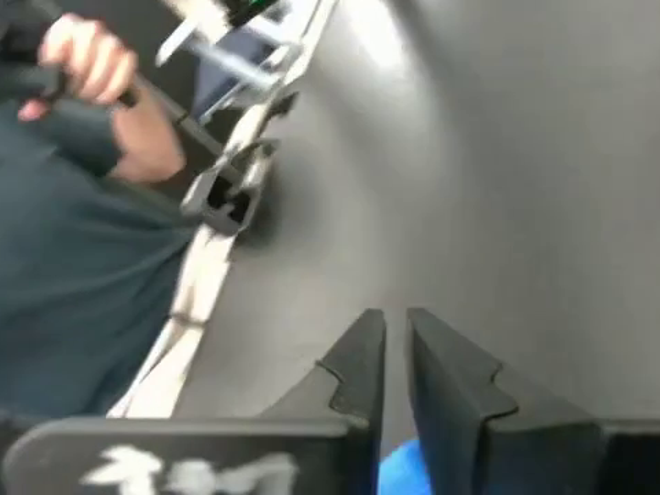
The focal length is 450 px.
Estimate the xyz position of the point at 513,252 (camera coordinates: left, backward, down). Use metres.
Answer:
(-0.087, -0.206, 0.002)

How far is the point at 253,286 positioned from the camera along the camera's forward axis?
0.333 m

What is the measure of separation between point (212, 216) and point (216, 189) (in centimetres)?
2.4

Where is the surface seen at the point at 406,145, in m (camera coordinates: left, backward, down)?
(-0.051, -0.298, -0.069)

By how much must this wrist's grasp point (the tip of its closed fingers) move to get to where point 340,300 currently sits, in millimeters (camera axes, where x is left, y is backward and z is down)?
(9, -158, 12)

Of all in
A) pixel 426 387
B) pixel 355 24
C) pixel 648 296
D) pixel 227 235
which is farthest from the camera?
pixel 355 24

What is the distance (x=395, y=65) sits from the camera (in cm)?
35.5

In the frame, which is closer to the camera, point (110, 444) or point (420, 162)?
point (110, 444)

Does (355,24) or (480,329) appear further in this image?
(355,24)

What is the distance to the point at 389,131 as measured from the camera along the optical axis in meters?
0.317

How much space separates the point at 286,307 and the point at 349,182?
98mm

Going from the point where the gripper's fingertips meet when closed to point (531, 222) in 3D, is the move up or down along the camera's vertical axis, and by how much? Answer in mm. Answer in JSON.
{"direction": "up", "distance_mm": 31}

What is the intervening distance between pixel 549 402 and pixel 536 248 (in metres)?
0.155

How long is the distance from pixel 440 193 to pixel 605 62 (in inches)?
4.20

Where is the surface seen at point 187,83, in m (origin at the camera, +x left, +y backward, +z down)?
(0.618, -1.967, -0.716)

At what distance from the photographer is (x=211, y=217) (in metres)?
0.358

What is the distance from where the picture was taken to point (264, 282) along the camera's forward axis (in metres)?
0.326

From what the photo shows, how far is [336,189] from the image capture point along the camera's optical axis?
325 mm

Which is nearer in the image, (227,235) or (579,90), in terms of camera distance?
(579,90)

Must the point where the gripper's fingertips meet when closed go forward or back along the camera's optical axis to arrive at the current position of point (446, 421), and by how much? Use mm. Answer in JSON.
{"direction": "back", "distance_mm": 36}

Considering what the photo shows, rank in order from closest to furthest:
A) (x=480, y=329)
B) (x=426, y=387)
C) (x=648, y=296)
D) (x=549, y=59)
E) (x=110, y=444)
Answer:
(x=110, y=444), (x=426, y=387), (x=648, y=296), (x=480, y=329), (x=549, y=59)

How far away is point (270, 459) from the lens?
3.6 cm

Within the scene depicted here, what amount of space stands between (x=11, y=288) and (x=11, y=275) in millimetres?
16

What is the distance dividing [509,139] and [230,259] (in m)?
0.236

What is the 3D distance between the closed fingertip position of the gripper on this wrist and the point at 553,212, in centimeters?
13.4

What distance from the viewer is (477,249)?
220 mm

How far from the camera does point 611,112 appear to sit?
20.7cm
